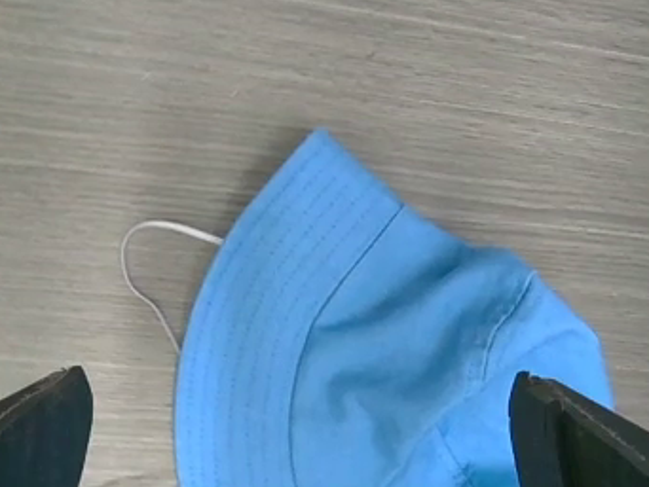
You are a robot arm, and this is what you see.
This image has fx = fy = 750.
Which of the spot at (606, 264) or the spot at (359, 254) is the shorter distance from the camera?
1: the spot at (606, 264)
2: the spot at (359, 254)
2
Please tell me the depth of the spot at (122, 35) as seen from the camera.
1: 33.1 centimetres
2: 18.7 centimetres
1
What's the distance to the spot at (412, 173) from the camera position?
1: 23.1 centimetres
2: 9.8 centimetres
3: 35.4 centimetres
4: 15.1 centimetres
3
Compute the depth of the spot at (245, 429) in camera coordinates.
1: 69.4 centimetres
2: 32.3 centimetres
2
